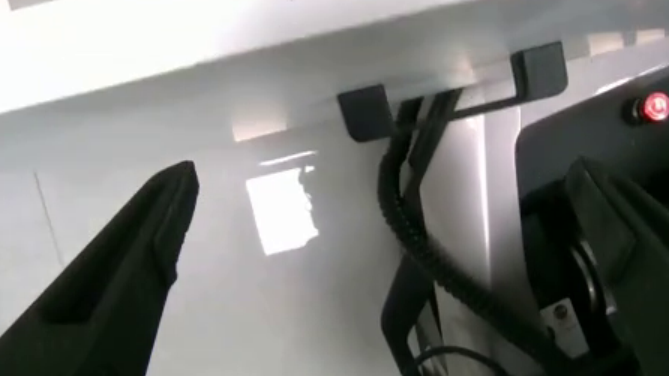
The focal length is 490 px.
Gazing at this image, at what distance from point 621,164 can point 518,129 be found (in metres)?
0.118

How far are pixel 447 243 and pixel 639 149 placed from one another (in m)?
0.203

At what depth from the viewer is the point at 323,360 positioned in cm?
55.9

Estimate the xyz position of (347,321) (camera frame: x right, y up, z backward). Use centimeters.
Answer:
(1.5, -15.0, -54.3)

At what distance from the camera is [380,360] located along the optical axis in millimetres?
559

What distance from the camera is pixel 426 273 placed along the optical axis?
1.364ft

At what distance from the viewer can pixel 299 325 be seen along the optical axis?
21.59 inches

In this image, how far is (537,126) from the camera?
41.8 cm

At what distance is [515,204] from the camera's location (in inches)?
16.18

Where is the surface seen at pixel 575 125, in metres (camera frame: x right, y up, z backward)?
(0.213, 0.055, -0.427)

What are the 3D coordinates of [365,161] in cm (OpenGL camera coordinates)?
(3.3, 2.8, -52.8)

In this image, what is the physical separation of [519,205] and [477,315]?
0.103 meters

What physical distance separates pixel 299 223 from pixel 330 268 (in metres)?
0.061

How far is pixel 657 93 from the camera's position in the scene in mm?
425

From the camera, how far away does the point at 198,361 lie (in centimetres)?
60.0

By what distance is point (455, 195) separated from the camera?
41.2cm
